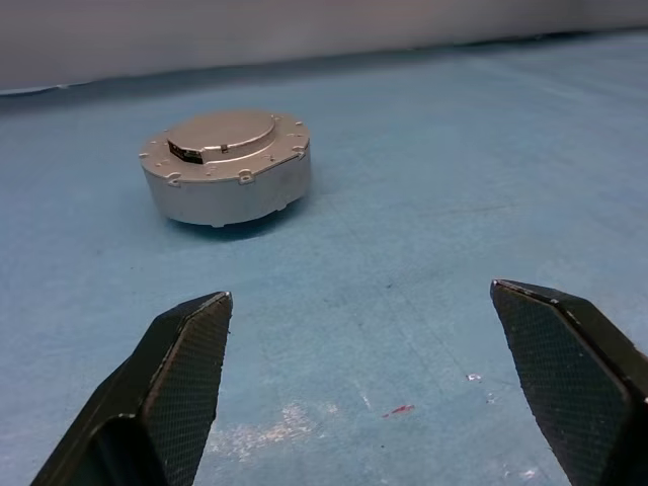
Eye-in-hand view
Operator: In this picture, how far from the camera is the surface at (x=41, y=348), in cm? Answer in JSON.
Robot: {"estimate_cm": 17.6}
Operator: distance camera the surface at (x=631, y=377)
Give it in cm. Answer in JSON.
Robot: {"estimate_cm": 6.0}
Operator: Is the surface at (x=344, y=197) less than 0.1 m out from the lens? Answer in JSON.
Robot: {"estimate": false}
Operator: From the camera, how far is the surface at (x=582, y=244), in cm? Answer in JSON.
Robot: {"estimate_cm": 21.9}
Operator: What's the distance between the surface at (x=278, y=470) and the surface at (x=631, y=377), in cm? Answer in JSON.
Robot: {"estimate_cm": 11.3}
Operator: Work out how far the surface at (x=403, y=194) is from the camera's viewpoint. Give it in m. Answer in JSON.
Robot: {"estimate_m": 0.261}
